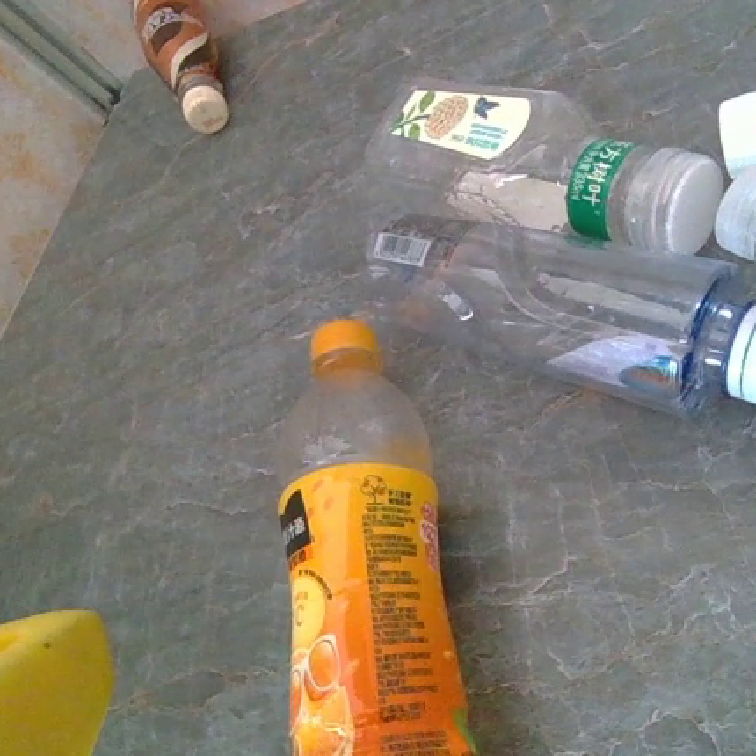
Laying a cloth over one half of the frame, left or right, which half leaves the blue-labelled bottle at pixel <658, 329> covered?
Right.
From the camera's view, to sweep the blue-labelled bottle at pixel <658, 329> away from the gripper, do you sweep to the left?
No.
